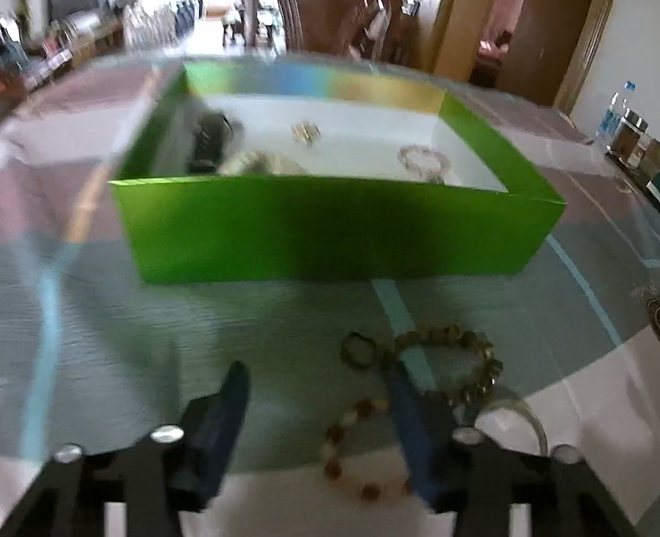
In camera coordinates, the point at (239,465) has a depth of 12.9 cm.
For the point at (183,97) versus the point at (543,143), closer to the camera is the point at (183,97).
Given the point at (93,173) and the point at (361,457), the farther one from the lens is the point at (93,173).
